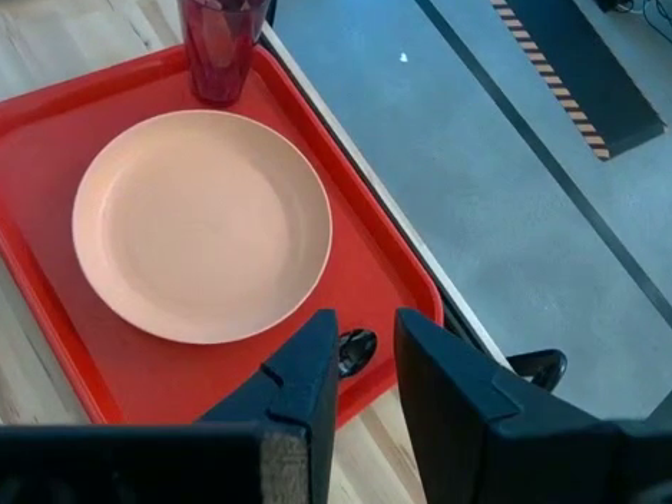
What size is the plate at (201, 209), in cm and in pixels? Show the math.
Real span ≈ 25.0 cm
Opposite edges: (73, 226), (331, 226)
Apparent span = 331 − 73 = 258 px
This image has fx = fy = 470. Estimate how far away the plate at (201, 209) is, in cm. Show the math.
Depth = focal length × real span ÷ apparent span = 470 × 25.0 ÷ 258 = 45.5 cm
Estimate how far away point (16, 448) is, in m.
0.034
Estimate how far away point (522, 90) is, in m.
1.938
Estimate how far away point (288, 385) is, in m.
0.067
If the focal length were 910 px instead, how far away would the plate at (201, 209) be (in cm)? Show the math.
Depth = focal length × real span ÷ apparent span = 910 × 25.0 ÷ 258 = 88.2 cm
